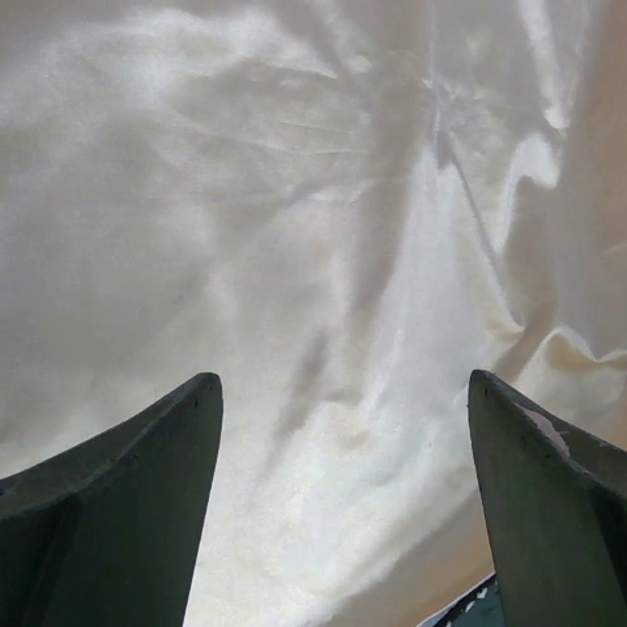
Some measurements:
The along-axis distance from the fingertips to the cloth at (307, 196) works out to 3.8 in.
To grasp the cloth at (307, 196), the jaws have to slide left.
